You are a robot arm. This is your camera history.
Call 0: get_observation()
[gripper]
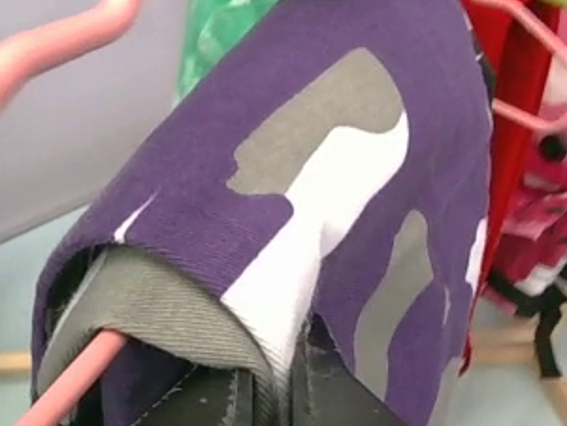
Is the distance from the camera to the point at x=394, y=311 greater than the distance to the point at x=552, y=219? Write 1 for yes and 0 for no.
0

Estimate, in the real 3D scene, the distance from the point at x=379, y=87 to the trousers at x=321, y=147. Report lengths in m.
0.026 m

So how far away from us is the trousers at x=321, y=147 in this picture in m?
0.145 m

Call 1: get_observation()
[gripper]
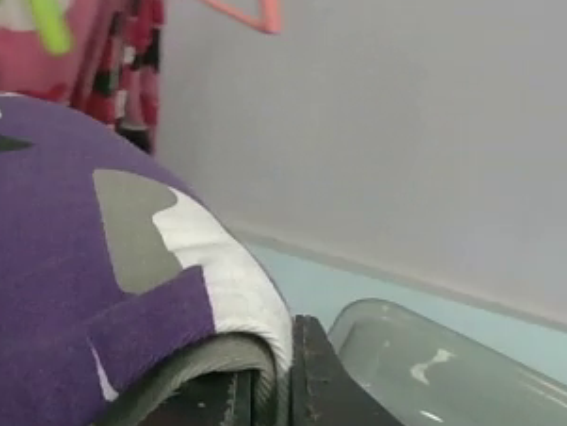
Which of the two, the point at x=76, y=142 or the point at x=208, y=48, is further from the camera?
The point at x=208, y=48

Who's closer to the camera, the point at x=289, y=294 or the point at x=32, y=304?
The point at x=32, y=304

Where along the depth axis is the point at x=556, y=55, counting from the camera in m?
0.629 m

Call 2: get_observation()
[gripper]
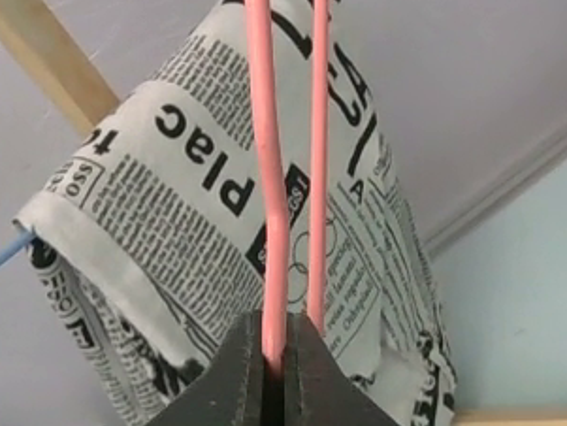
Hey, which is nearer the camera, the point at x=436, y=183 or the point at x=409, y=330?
The point at x=409, y=330

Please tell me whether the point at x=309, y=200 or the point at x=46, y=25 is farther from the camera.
The point at x=309, y=200

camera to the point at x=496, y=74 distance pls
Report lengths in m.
0.651 m

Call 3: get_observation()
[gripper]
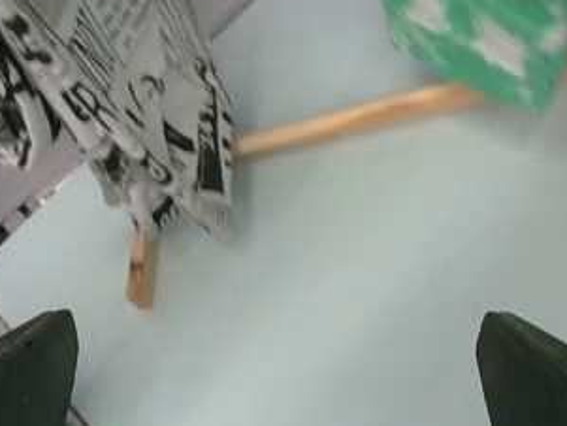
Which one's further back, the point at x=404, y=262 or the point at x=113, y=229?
The point at x=113, y=229

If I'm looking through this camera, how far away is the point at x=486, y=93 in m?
0.481 m

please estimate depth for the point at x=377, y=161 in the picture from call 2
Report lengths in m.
0.401 m

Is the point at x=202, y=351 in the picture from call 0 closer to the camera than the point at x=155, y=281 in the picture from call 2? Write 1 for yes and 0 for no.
1

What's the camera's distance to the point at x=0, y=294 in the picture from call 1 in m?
0.139 m

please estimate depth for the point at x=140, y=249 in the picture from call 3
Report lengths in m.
0.591 m

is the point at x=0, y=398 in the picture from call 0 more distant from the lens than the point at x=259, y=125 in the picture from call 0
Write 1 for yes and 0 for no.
1

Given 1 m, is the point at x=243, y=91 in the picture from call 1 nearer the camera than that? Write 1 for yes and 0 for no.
1

